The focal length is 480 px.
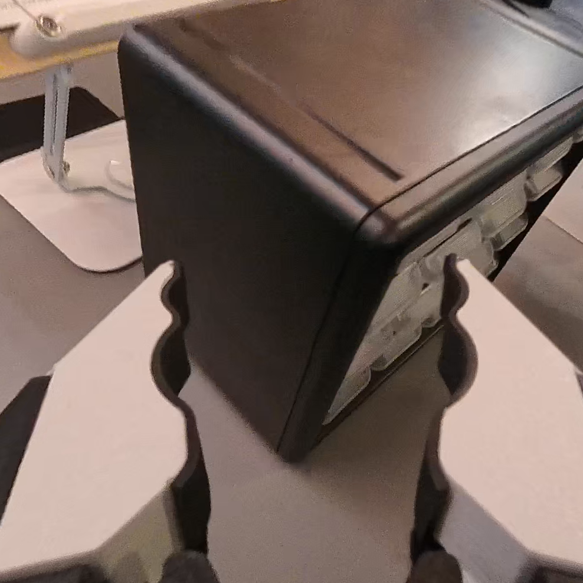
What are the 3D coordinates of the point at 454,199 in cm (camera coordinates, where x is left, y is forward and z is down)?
(-6.2, 17.7, -3.4)

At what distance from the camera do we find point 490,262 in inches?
14.02

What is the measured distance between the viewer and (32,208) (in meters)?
0.428

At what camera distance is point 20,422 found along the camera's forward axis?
8.1 centimetres

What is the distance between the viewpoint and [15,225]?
0.417 metres

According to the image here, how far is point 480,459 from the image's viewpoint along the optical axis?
0.070m

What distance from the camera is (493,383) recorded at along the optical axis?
0.085 m

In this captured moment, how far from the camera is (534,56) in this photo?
0.894 ft

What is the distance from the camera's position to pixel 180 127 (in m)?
0.214

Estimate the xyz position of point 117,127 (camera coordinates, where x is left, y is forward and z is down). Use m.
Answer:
(0.180, 0.517, -0.171)

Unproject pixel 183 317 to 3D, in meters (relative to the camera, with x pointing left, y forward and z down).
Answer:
(0.028, 0.130, 0.007)

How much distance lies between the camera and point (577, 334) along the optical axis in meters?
0.436
